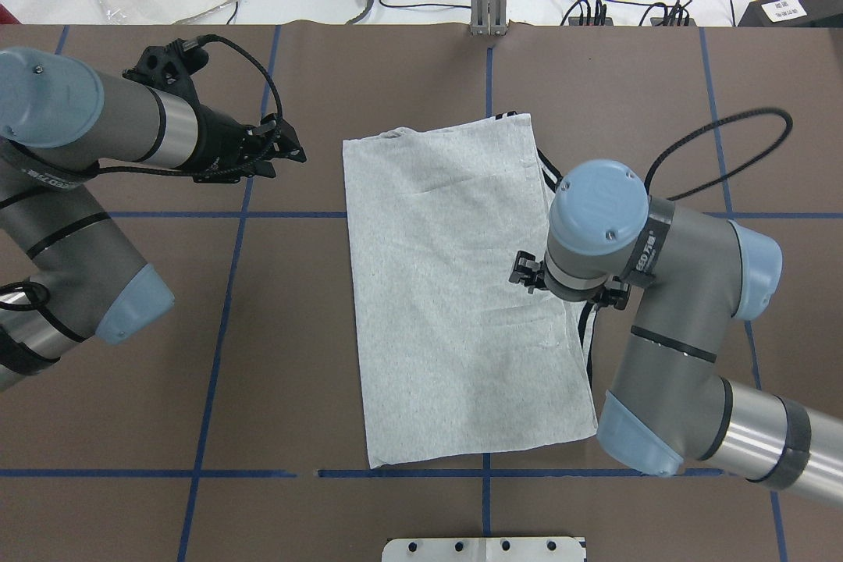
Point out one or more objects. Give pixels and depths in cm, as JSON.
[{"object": "aluminium frame post", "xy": [487, 17], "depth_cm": 99.3}]
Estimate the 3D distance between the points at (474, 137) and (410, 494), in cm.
57.1
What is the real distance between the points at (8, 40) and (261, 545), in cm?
104.5
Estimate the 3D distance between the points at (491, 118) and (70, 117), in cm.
61.7
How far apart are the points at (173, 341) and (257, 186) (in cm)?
27.9
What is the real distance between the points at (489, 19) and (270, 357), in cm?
69.8
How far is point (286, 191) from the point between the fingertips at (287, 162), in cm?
17.7
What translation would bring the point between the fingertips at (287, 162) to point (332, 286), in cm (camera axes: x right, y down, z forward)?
2.7, 17.0, 11.1
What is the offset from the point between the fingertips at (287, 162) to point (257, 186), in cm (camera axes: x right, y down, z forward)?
-11.6, 0.3, 16.9
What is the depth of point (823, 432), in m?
0.452
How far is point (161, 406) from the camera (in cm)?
78.8
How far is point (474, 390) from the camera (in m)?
0.787
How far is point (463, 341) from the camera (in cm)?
81.6
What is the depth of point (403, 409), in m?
0.778
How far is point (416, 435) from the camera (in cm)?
76.3
